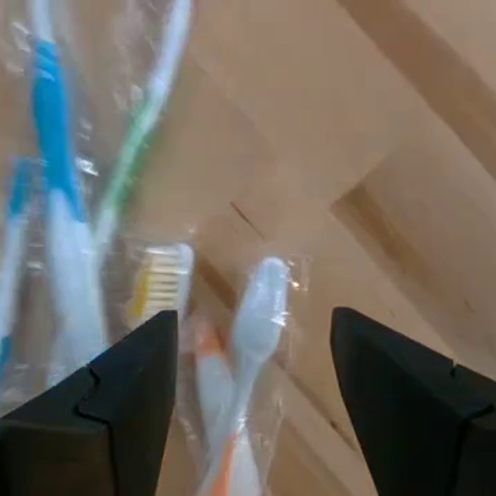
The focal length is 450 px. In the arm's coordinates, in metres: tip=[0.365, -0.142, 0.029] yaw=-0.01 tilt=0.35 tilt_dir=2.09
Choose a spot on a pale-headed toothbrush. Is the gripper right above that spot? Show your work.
Pale-headed toothbrush: at (255, 316)
Where the gripper would land: (271, 300)
Offset right in the image ≈ -0.005 m
Offset up in the image ≈ -0.006 m
Image right, in the arm's axes = (cos(yaw), sin(yaw)) = (cos(-0.01), sin(-0.01)) = (1.000, -0.010)
Image up, in the arm's axes = (-sin(yaw), cos(yaw)) = (0.010, 1.000)
Move = offset right × image right + offset up × image up = -0.005 × (1.000, -0.010) + (-0.006) × (0.010, 1.000) = (-0.005, -0.006) m
Target = tip + move = (0.365, -0.142) + (-0.005, -0.006) = (0.360, -0.148) m
Length of the move = √((-0.005)² + (-0.006)²) = 0.008 m
Lined up (within 0.02 m)? 0.008 < 0.02, so yes
